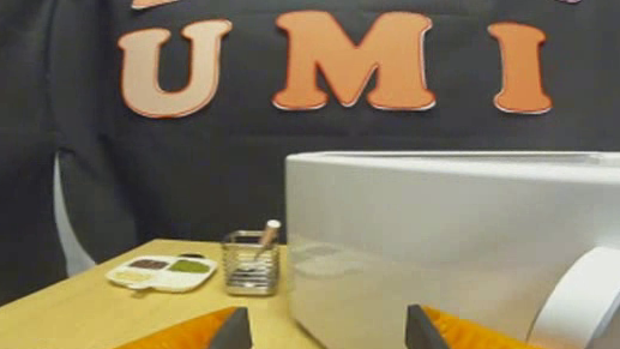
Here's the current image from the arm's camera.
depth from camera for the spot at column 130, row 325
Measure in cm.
The depth of the spot at column 130, row 325 is 44.0 cm.
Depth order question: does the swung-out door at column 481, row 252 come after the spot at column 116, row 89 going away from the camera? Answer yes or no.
No
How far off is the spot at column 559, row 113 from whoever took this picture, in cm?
The spot at column 559, row 113 appears at a camera distance of 86.8 cm.
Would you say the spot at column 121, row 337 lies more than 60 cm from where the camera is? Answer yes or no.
No
